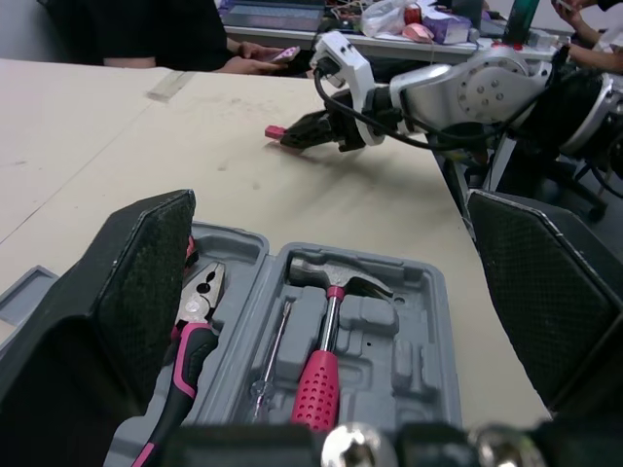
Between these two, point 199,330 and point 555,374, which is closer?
point 555,374

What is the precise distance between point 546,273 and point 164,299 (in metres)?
0.072

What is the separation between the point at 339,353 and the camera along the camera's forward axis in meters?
0.222

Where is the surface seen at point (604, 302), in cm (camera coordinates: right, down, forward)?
(4.3, 1.0, 5.6)

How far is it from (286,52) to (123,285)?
1028mm

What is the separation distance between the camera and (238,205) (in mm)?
364

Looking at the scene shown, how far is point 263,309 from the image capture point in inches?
9.19

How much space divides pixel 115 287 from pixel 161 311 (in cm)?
1.7

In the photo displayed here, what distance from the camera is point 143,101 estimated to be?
0.604 metres

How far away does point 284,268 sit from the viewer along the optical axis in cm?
27.1

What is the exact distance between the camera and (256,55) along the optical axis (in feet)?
3.361

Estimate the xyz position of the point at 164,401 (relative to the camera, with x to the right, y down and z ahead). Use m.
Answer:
(-0.075, 0.086, 0.191)

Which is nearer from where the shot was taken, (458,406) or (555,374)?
(555,374)

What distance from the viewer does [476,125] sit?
0.354 metres

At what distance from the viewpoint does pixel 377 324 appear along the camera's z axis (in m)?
0.234

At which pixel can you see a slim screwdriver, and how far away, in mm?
[268, 370], 206 mm

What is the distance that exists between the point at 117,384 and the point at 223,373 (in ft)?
0.471
